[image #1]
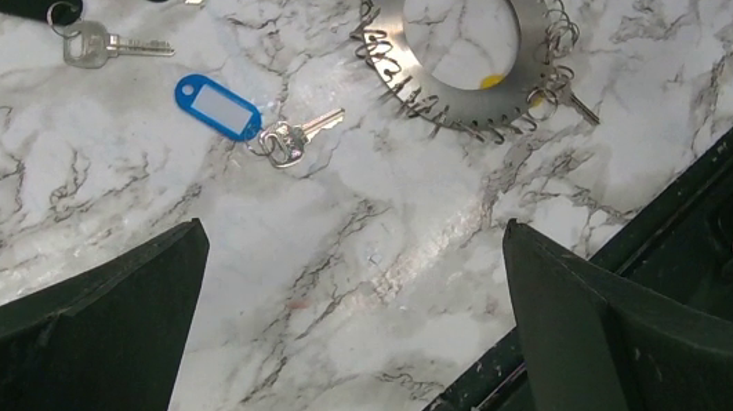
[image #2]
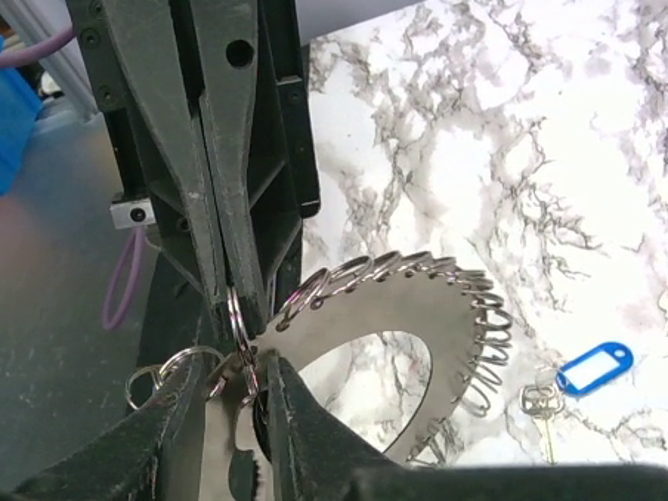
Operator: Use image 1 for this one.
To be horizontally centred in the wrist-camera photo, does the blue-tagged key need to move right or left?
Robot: right
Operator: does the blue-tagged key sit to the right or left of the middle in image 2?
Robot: right
